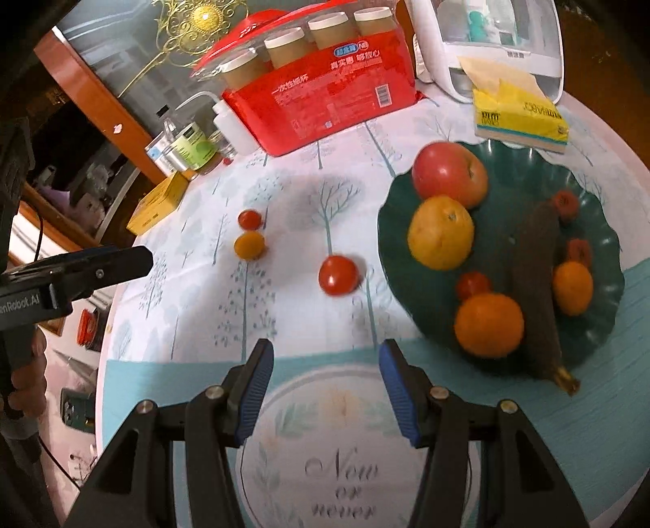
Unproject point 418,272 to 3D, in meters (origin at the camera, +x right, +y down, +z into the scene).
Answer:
(0.072, -0.005, 0.183)

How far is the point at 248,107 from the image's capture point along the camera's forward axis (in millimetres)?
279

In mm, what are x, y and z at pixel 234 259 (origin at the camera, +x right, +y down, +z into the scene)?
(-116, -26, 298)

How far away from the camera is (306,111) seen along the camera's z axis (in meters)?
0.305

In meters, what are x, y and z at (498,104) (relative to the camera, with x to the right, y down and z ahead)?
(0.209, -0.212, 0.188)

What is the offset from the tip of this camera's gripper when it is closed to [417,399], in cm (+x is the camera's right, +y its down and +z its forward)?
(3.0, 0.4, -5.7)

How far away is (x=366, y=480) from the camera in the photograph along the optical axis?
5.41 inches

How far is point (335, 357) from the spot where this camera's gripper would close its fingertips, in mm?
70

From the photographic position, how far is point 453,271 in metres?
0.179

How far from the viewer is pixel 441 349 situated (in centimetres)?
16.5

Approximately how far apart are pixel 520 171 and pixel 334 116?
0.274 m

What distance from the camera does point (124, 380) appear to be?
0.292 metres

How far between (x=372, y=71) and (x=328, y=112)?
0.315 ft

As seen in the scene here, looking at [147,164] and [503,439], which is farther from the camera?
[147,164]

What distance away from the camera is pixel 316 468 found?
15.4 cm

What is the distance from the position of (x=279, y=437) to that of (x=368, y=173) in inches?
11.63

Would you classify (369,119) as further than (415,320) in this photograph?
Yes

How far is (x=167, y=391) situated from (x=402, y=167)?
400 millimetres

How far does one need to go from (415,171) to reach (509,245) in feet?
0.338

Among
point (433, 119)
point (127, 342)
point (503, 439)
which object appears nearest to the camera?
point (503, 439)

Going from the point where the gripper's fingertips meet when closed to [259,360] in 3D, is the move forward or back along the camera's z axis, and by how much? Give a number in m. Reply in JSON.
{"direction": "back", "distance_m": 0.034}

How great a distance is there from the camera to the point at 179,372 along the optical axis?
250 mm

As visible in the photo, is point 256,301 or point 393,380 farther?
point 256,301

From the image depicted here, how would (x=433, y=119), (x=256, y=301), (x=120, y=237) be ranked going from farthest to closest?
(x=120, y=237) > (x=433, y=119) > (x=256, y=301)

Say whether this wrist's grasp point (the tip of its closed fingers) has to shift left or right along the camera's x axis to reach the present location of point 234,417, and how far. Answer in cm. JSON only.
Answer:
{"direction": "left", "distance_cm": 2.9}

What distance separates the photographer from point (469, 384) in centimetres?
14.5

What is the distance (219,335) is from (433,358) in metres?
0.215
